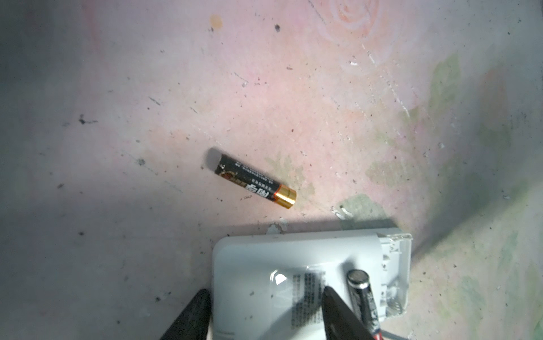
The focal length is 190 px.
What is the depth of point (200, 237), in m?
0.097
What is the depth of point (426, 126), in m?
0.141
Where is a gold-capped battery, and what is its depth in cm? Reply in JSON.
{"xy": [232, 169], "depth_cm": 9.1}
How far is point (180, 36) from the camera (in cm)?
9.0
